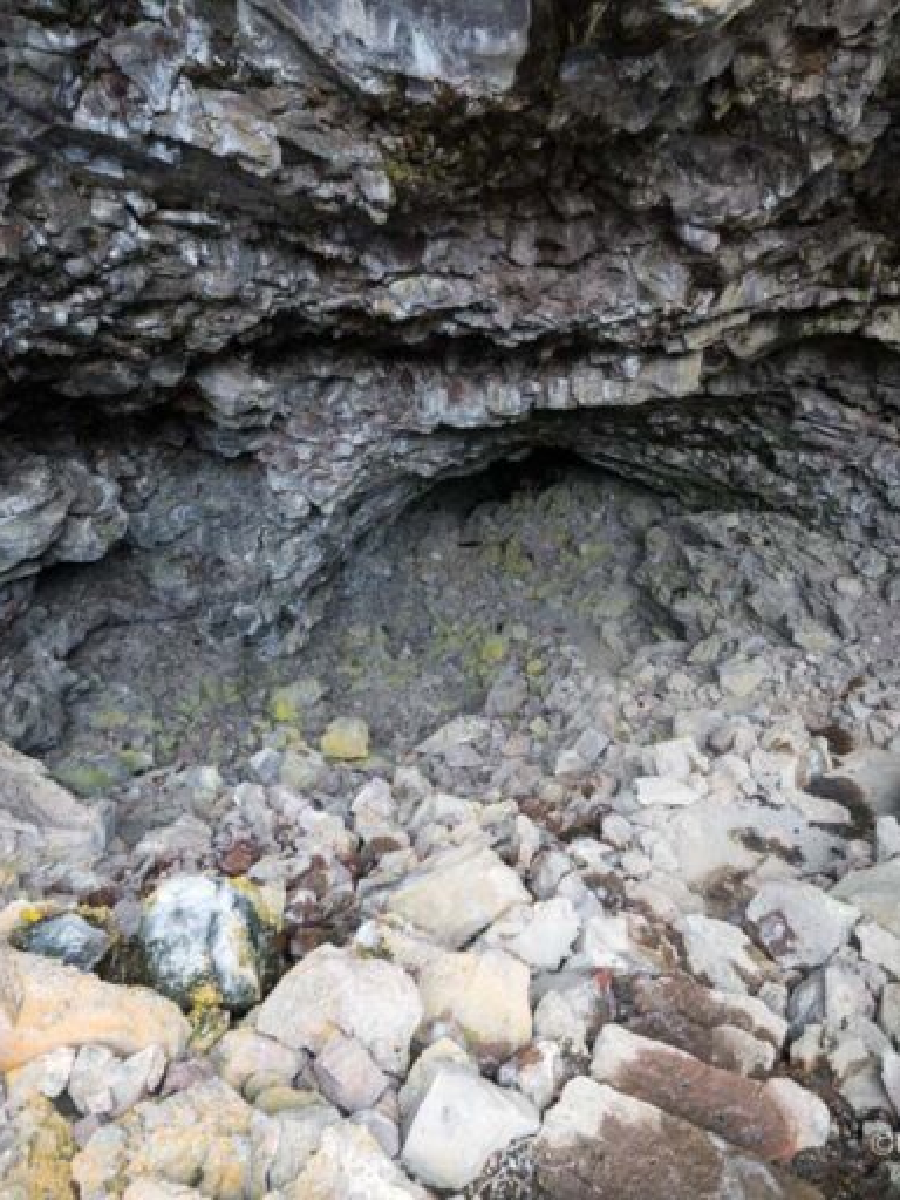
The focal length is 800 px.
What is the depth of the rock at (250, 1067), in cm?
273.0
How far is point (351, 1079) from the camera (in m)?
2.708
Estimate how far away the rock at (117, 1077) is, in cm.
248.4
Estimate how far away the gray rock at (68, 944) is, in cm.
307.0
